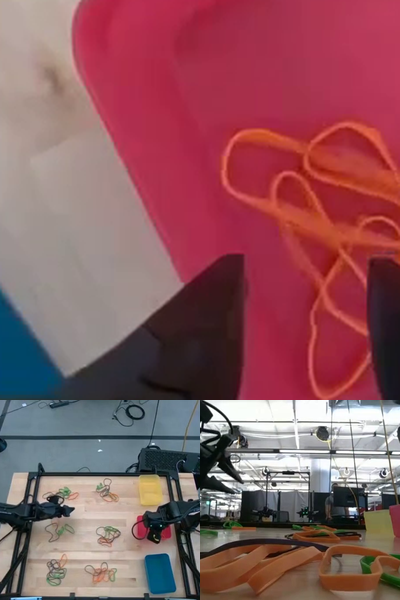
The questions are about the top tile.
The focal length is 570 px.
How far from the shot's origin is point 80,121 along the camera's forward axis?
21.8 centimetres

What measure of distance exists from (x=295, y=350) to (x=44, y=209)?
0.11m

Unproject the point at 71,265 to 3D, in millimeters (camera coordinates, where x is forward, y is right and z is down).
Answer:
(235, -51, 26)

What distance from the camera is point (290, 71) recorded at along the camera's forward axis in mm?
199

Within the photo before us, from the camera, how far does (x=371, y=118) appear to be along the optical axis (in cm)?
19.9

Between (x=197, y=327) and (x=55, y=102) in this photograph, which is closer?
(x=197, y=327)

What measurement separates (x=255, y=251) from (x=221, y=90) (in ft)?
0.20

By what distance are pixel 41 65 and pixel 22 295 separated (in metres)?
0.09

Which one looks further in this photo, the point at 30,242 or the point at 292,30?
the point at 30,242

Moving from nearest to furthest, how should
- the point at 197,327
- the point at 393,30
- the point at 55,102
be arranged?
the point at 197,327 → the point at 393,30 → the point at 55,102

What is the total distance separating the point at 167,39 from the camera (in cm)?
20.2

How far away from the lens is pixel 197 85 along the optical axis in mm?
206

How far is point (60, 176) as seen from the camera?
0.739ft

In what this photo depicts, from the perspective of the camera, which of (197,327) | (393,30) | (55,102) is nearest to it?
(197,327)

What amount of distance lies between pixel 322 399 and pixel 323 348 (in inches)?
0.84

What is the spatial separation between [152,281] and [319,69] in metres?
0.11

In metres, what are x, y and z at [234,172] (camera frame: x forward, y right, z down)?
(0.212, 0.013, -0.010)

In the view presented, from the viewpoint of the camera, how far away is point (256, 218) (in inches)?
8.47

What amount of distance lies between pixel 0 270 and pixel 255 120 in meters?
0.12

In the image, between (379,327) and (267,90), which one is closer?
(379,327)

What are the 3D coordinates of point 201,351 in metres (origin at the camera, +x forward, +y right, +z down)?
(0.069, 0.000, 0.018)

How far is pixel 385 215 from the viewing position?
206 millimetres

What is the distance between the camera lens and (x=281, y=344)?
0.744 ft
